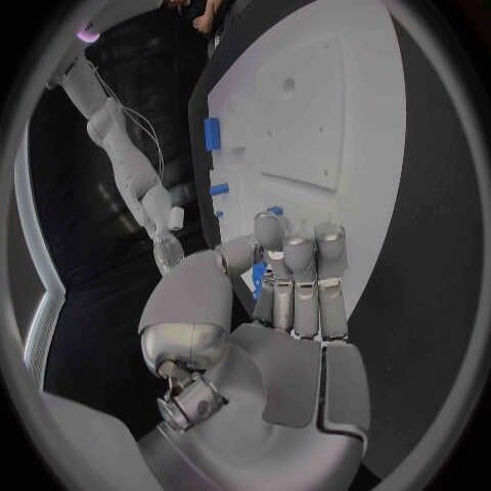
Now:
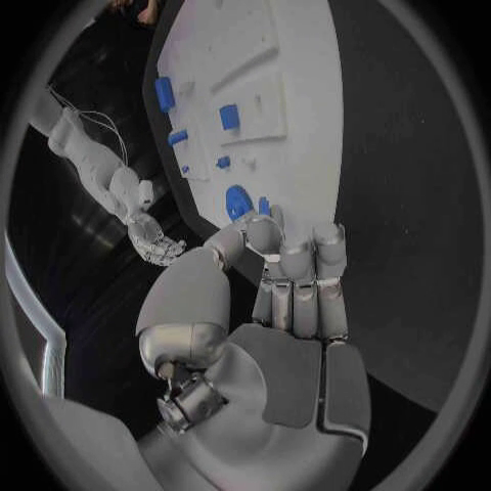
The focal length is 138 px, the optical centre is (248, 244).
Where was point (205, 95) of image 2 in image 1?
[253, 168]
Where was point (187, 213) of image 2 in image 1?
[210, 238]
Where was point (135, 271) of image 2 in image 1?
[147, 264]
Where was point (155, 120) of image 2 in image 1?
[197, 141]
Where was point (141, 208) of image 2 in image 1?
[169, 229]
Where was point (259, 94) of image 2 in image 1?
[308, 218]
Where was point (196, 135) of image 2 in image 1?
[237, 194]
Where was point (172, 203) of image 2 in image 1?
[195, 212]
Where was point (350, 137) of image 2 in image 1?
[370, 293]
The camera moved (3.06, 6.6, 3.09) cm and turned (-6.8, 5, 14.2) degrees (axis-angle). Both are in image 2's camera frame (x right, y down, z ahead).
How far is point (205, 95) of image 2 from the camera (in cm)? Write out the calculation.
Same point in image 1: (253, 168)
Lens distortion: too large to triangulate
Estimated depth ≈ 15.5 cm
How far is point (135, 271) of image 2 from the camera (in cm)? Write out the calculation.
Same point in image 1: (147, 264)
Lens distortion: too large to triangulate
Estimated depth ≈ 94.8 cm
